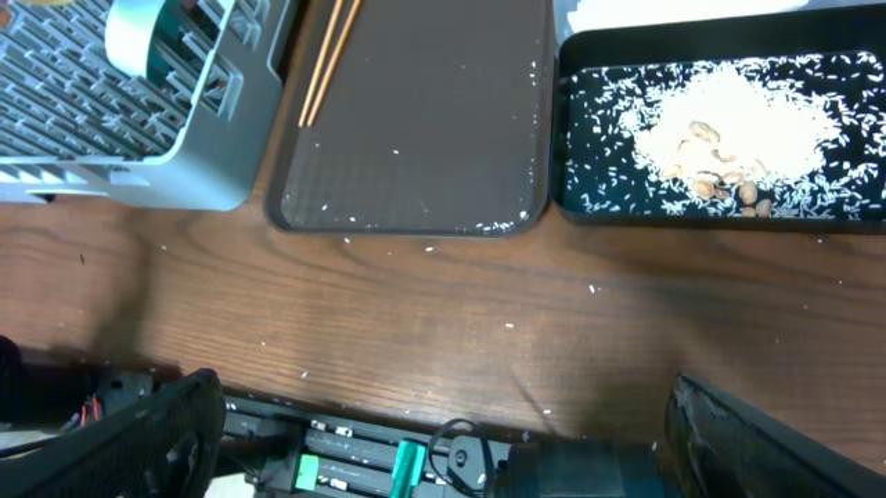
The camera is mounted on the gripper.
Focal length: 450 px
Depth-wise, along the approach, the black tray near column 417, row 161 lies in front of the fingers by 0.38 m.
Aligning the TCP with the black tray near column 417, row 161 requires a shift to the left.
